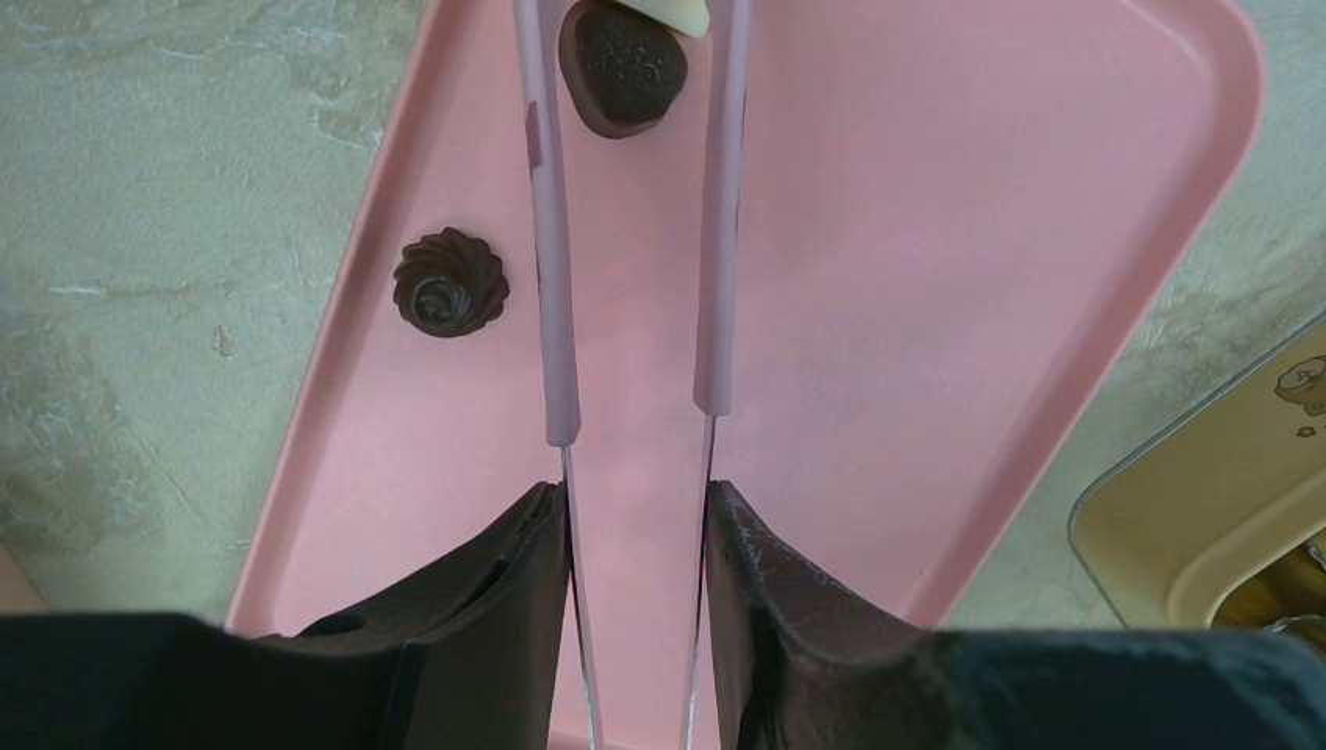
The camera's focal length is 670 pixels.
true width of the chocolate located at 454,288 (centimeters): 2.9
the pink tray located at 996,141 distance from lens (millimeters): 196
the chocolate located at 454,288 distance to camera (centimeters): 17.0
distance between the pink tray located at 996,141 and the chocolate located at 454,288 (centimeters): 16.0
